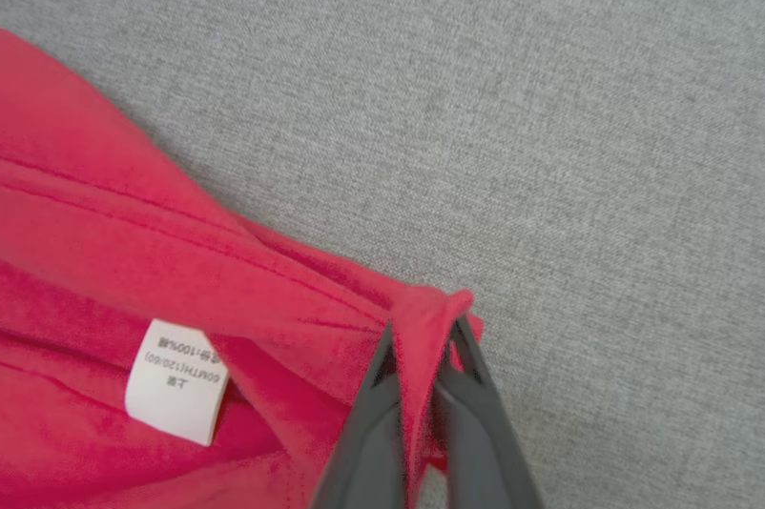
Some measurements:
**Question:** What would you say the width of the white label at (x=179, y=373) is (cm)? Return JSON.
**Answer:** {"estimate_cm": 2.4}

**Question:** So how far away from us is the red garment at (x=14, y=234) in this picture (cm)? Return JSON.
**Answer:** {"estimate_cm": 11.9}

